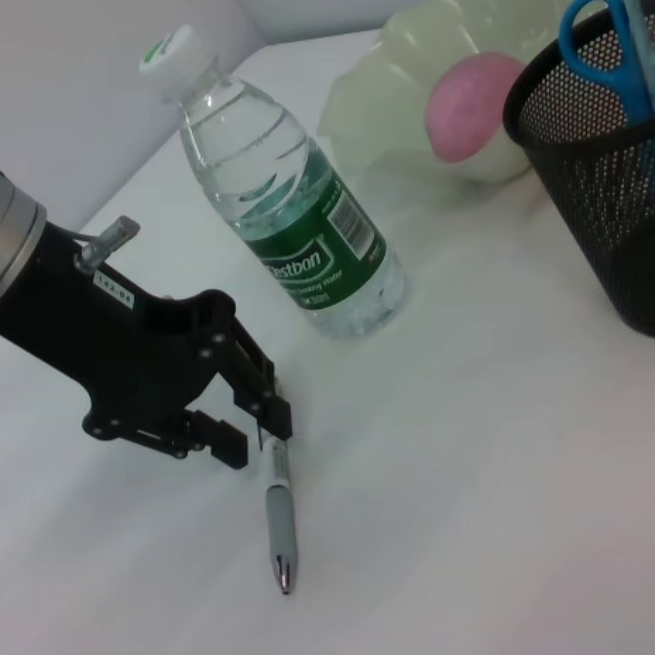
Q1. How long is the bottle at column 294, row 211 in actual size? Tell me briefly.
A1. I'd say 0.181 metres.

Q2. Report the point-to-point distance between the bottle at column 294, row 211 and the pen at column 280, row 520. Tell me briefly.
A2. The distance is about 0.145 metres.

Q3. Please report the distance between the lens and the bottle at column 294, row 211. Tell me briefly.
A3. 0.408 metres from the camera.

